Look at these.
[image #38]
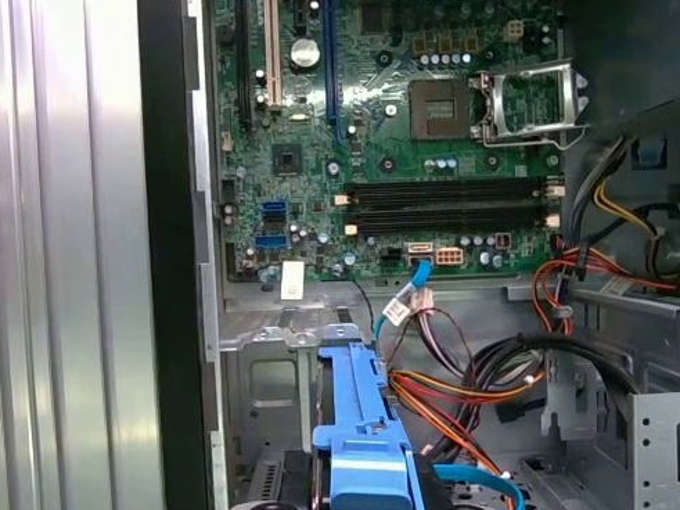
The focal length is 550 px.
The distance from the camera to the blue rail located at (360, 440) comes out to 13.1 cm.
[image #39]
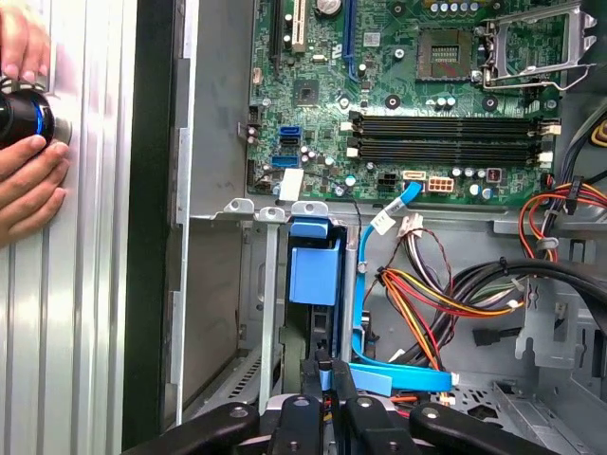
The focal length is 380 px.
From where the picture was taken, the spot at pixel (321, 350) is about 17.4 cm away.
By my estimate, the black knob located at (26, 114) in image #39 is 33.1 cm from the camera.
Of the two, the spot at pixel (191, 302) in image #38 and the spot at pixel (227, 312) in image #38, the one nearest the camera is the spot at pixel (191, 302) in image #38.
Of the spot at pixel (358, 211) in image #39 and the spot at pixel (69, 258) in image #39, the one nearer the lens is the spot at pixel (358, 211) in image #39.
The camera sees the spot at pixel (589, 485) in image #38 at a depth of 37.2 cm.
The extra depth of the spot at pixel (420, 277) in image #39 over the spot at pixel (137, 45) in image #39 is 11.8 cm.
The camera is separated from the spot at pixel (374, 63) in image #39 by 30.4 cm.
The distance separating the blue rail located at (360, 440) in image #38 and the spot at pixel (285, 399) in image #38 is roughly 28.9 cm.
